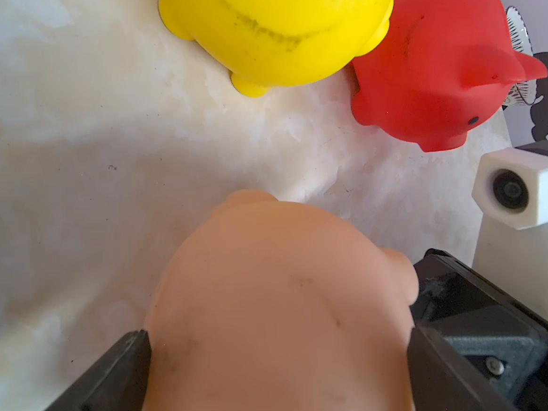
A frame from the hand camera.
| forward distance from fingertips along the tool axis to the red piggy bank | 14.2 cm |
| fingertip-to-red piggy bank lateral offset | 10.4 cm to the right |
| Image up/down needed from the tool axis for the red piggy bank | up |
